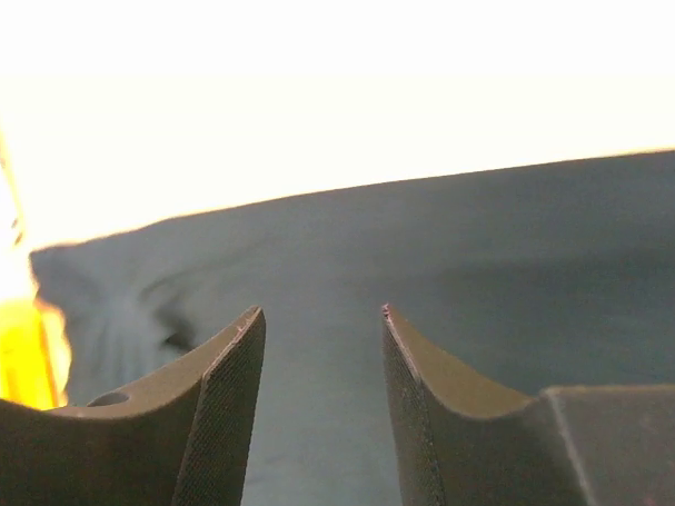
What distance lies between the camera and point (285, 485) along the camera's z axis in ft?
0.992

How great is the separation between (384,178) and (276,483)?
9.04 inches

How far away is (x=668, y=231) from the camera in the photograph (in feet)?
0.506

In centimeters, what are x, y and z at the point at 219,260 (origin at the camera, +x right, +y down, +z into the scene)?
(-8.4, 0.6, 31.0)

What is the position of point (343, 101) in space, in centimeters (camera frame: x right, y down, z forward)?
(0.3, -7.9, 23.0)

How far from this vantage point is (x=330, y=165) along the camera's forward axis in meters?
0.241

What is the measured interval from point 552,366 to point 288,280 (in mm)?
153

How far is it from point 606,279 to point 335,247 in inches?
5.18

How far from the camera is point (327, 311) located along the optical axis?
10.06 inches

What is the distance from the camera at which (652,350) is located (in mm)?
162

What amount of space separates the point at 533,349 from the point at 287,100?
184mm

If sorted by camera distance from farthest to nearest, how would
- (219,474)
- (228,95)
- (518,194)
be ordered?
1. (228,95)
2. (518,194)
3. (219,474)

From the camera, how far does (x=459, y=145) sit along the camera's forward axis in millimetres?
196

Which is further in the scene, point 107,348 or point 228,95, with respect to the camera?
point 107,348

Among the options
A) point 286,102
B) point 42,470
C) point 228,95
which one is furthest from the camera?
point 228,95

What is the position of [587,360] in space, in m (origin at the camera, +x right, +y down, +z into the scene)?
(0.102, 0.044, 0.176)

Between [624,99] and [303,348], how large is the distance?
205 millimetres

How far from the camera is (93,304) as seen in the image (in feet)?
1.435

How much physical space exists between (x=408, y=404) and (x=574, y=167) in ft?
0.417

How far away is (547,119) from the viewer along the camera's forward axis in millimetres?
173

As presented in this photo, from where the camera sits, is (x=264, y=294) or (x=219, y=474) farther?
(x=264, y=294)

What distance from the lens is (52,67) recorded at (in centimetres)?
42.2

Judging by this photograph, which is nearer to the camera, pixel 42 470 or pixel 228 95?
pixel 42 470
